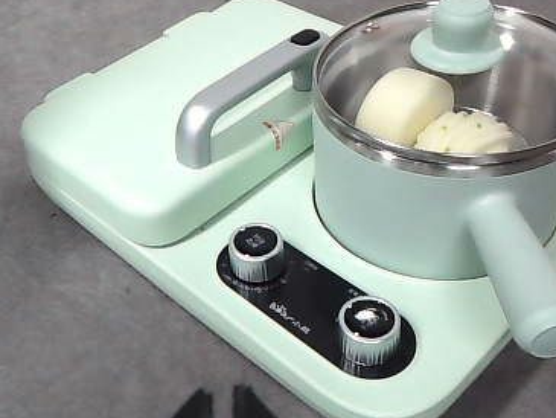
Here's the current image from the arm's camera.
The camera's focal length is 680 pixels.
How far does point (511, 351) lie from the point of view of this shot?
A: 30.0 cm
B: 43.7 cm
-> B: 43.7 cm
I'd like the distance from the camera to point (410, 23).
A: 65.2 cm
B: 42.8 cm
C: 99.2 cm
D: 151.1 cm
-> B: 42.8 cm
Which is more close to camera, point (125, 270) or the small steamer near (448, 171)?
A: the small steamer near (448, 171)
B: point (125, 270)
-> A: the small steamer near (448, 171)
From the camera's point of view, is point (14, 214) or point (119, 401) farther away?
A: point (119, 401)
B: point (14, 214)
-> B: point (14, 214)
Determine whether point (331, 289) is located at a distance greater than 20 cm from the camera.
A: Yes
B: No
-> A: Yes
